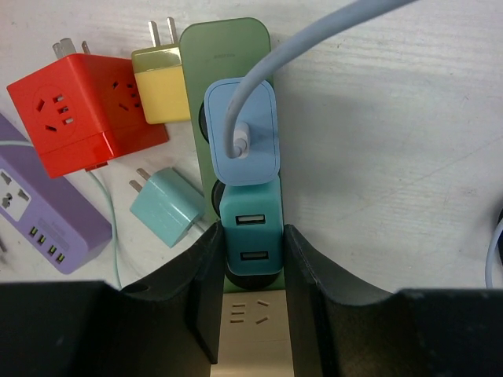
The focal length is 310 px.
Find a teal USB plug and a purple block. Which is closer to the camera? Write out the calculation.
Teal USB plug: at (168, 204), depth ≈ 21.3 cm
Purple block: at (68, 225), depth ≈ 24.1 cm
Depths: 21.3 < 24.1
Closer to the camera: teal USB plug
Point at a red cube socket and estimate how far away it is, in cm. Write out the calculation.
Position in the image: (77, 105)
Edge pixels: (28, 133), (134, 80)
Size in the image = √((134 - 28)² + (133 - 80)²) = 119 px
Real size ≈ 7.1 cm
Depth = focal length × real size / size in the image = 310 × 7.1 / 119 = 18.5 cm
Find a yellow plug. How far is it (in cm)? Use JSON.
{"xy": [158, 63], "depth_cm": 18.2}
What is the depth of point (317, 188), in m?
0.208
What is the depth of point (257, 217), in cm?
13.1
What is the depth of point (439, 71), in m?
0.168
